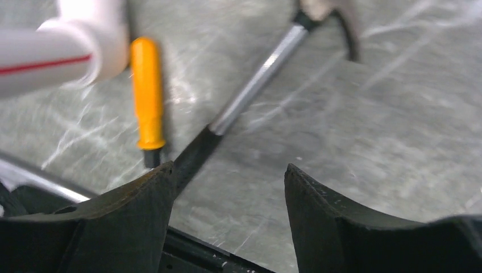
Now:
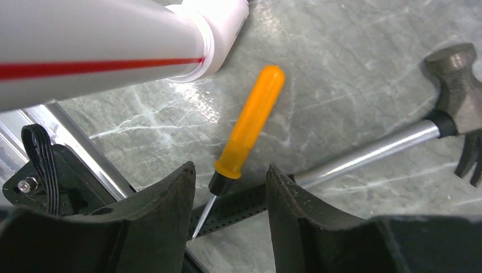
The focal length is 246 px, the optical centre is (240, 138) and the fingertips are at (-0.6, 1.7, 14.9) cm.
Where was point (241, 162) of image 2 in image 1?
[156, 132]
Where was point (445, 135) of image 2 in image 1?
[312, 29]
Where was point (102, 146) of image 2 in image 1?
[56, 170]
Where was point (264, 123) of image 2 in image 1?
[157, 91]
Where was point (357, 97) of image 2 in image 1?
[227, 31]
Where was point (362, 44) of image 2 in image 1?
out of view
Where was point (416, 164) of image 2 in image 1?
[311, 67]
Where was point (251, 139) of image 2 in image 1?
[152, 108]
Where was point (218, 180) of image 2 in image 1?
[148, 155]
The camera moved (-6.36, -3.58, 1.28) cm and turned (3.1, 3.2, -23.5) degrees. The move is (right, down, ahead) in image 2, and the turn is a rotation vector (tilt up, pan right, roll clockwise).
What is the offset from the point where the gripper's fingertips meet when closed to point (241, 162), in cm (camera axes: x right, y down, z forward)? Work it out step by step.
Same point in image 1: (156, 132)
Lens distortion: small
With the camera's turn undone = (156, 132) rotated by (-3.1, -3.2, 23.5) degrees = (148, 109)
Shift in x = 148 - 241 = -93 px
Pixels from centre = 148 - 240 = -92 px
Depth = (focal length · move right - pixels from centre · move ahead) / shift = (246 · (-6.36) - (-92) · 1.28) / (-93) = (-1564.56 - (-117.76)) / (-93) = -1446.8 / (-93) = 15.6 cm
Right of the camera = (x - centre x) · depth / focal length = (241 - 240) · 15.6 / 246 = 0.1 cm
Down from the camera = (y - centre y) · depth / focal length = (162 - 138) · 15.6 / 246 = 1.5 cm
Offset = (right, down, depth) - fingertips = (0.1, 1.5, 15.6) - (-0.6, 1.7, 14.9) = (0.7, -0.2, 0.7) cm
If I closed now, would that point be between the fingertips? maybe
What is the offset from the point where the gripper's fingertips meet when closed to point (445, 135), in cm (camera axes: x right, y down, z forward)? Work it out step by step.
Same point in image 1: (312, 29)
Lens distortion: small
With the camera's turn undone = (312, 29) rotated by (-3.1, -3.2, 23.5) degrees = (330, 79)
Shift in x = 330 - 445 = -115 px
Pixels from centre = 330 - 240 = 90 px
Depth = (focal length · move right - pixels from centre · move ahead) / shift = (246 · (-6.36) - 90 · 1.28) / (-115) = (-1564.56 - 115.2) / (-115) = -1679.76 / (-115) = 14.6 cm
Right of the camera ≈ 12.4 cm
Down from the camera ≈ -0.1 cm
Offset = (right, down, depth) - fingertips = (12.4, -0.1, 14.6) - (-0.6, 1.7, 14.9) = (13.0, -1.8, -0.3) cm
If I closed now, would that point be between the fingertips? no
